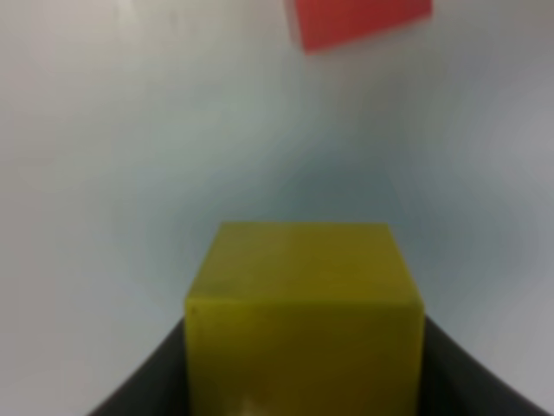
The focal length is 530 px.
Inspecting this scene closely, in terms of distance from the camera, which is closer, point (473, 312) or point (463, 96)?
point (463, 96)

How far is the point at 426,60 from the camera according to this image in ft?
0.667

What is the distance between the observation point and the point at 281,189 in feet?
0.707

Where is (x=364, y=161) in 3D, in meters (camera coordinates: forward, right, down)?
(0.215, 0.035, -0.019)

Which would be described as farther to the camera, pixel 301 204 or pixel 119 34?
pixel 301 204

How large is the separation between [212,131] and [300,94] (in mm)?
37

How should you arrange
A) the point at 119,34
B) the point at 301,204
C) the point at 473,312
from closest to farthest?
1. the point at 119,34
2. the point at 301,204
3. the point at 473,312

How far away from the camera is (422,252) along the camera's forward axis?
233 mm

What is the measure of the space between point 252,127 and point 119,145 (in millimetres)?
51

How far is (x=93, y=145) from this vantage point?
0.202 meters

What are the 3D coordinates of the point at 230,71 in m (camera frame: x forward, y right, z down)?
(0.199, -0.018, -0.052)

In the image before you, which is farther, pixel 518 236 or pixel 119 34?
pixel 518 236

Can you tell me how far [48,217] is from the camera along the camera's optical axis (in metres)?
0.210

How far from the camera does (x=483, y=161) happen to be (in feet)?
0.724

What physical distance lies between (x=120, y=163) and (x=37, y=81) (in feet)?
0.133

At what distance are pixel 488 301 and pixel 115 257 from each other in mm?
168

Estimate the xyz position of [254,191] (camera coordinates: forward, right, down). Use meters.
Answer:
(0.215, -0.010, -0.007)

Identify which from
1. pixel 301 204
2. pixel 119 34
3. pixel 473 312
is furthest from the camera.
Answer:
pixel 473 312

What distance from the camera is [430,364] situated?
0.114 metres

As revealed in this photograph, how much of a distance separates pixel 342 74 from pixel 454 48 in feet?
0.144

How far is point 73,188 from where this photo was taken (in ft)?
0.678

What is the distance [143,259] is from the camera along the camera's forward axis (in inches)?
8.65
